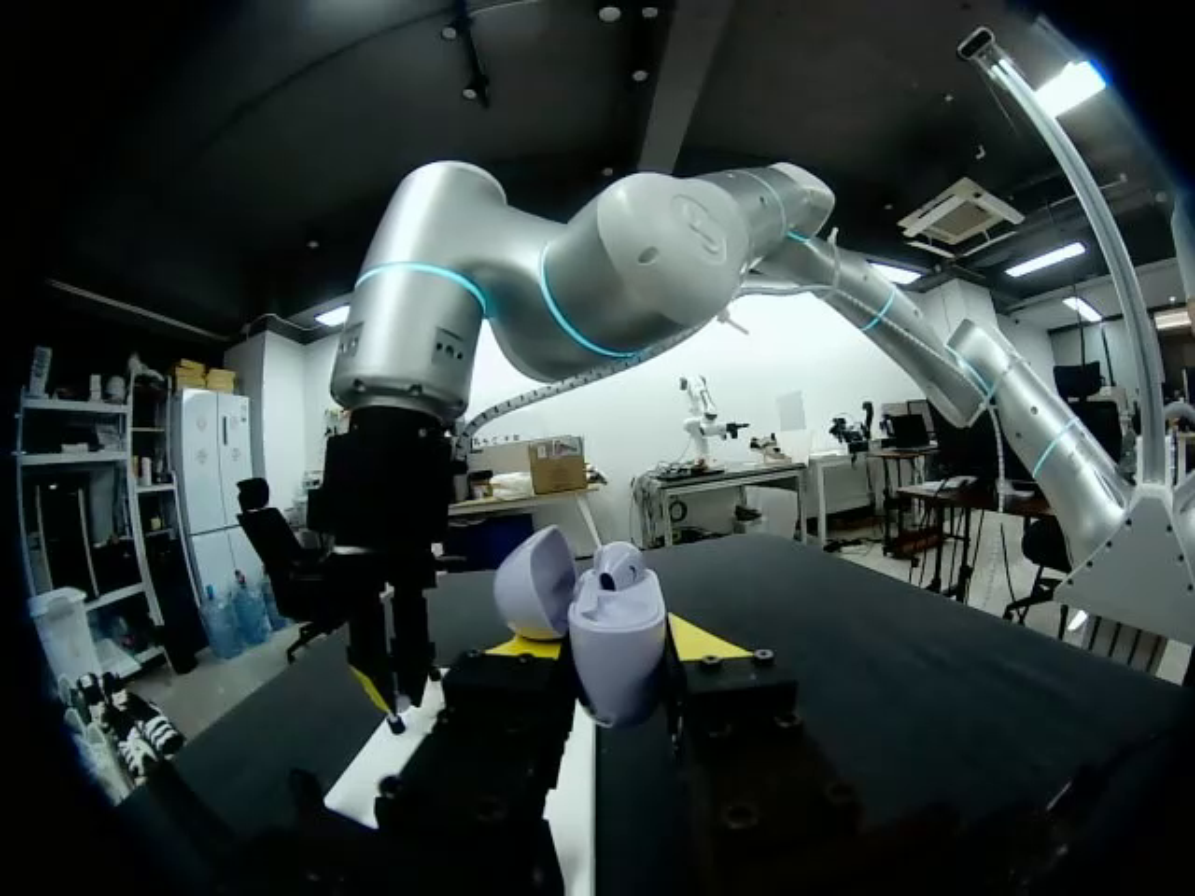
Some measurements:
[INFO] width of the box at (557,458) in scene: 0.33 m
